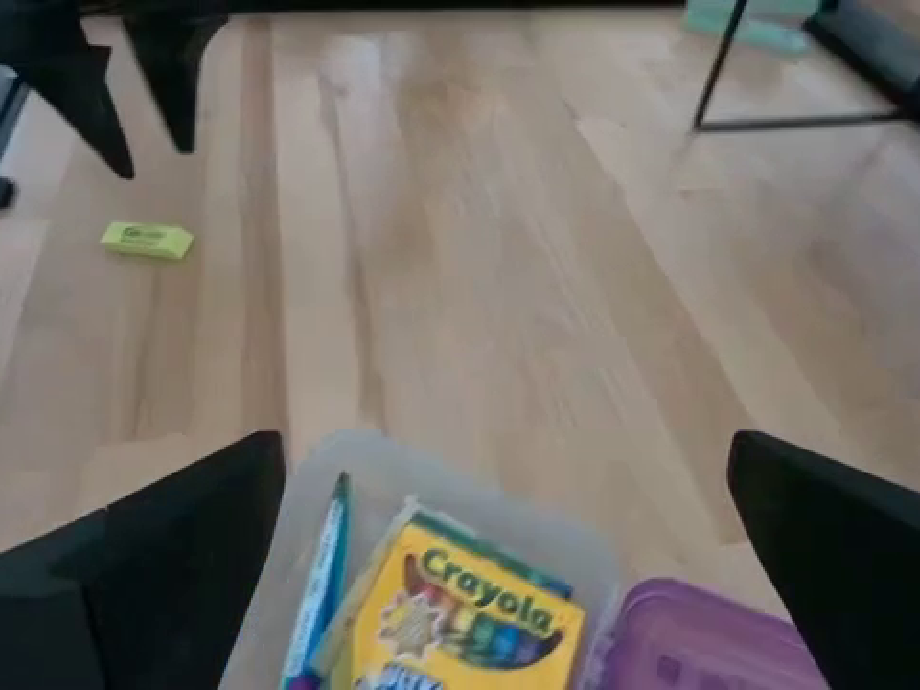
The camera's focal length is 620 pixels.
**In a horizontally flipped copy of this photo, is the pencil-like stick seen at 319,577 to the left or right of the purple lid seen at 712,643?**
Right.

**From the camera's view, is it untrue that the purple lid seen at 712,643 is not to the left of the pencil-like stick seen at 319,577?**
No.

